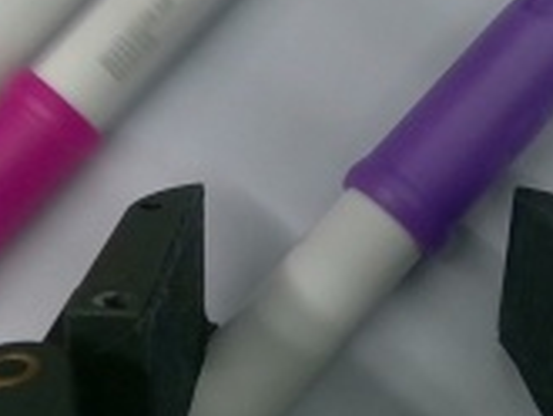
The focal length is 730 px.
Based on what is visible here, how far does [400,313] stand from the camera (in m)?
0.115

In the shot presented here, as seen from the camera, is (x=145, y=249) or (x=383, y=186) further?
(x=383, y=186)

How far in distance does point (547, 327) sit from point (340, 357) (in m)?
0.038

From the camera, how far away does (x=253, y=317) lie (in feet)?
0.346

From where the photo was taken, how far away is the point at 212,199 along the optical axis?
0.121m

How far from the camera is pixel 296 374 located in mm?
106

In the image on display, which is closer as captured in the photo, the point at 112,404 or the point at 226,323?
the point at 112,404

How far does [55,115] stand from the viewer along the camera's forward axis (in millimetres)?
113

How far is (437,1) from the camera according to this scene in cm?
12.5

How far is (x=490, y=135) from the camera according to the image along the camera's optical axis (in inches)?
4.27

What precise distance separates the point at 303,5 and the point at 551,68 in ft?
0.143

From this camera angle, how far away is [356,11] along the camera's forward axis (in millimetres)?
126

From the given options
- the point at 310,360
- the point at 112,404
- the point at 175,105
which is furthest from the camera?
the point at 175,105

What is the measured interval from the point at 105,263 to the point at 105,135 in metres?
0.054

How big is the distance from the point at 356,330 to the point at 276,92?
0.042 metres

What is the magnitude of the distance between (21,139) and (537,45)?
0.080m

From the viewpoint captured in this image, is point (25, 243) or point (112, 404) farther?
point (25, 243)

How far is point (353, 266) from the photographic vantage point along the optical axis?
103 mm

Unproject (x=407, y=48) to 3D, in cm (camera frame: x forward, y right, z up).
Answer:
(12.3, 2.2, 2.7)

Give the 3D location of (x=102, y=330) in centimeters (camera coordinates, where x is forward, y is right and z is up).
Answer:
(6.5, -1.5, -1.1)

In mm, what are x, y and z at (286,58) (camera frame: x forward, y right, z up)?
(125, 2, 26)

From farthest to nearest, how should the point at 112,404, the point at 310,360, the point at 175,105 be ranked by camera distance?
1. the point at 175,105
2. the point at 310,360
3. the point at 112,404

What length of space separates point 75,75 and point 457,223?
0.209ft
